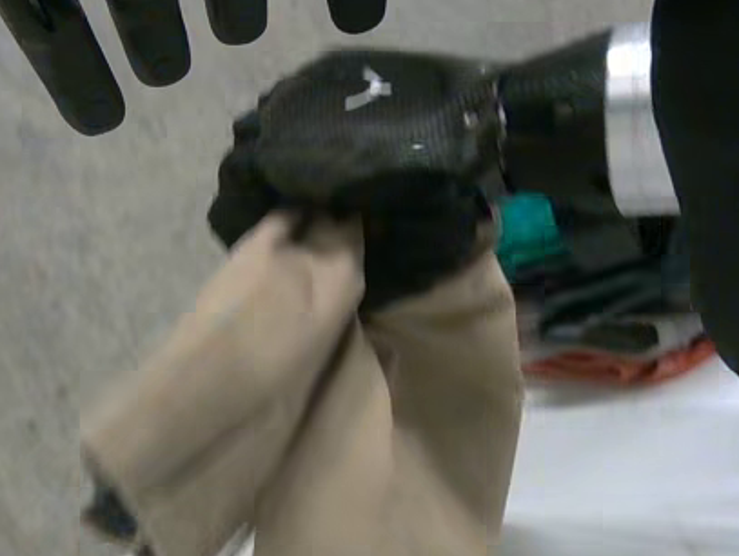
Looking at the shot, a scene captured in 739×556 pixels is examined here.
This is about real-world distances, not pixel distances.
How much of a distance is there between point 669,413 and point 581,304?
10.6 centimetres

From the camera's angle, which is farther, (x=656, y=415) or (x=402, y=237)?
(x=656, y=415)

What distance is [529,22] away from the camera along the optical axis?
123.7 centimetres

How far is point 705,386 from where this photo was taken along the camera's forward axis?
548mm

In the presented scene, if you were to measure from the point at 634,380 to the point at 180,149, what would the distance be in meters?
0.510

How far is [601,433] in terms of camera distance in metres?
0.540

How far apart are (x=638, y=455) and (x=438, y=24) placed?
2.550 ft

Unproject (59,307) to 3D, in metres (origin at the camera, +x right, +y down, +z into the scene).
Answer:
(-0.290, 0.028, 0.664)

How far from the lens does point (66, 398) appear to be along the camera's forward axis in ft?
2.154

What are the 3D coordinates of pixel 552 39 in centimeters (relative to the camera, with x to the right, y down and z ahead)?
(32.8, -42.7, 127.8)

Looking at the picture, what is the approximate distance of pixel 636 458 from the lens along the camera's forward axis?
48.5 centimetres

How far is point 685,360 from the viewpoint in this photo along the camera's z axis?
1.894ft

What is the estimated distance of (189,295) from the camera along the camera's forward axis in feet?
2.470

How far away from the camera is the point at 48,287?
0.659m

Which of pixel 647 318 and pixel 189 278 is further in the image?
pixel 189 278

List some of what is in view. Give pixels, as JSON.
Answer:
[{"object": "beige cloth", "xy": [335, 466]}]

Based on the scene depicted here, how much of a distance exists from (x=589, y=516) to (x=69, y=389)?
47.2 cm

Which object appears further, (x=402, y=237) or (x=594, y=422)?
(x=594, y=422)
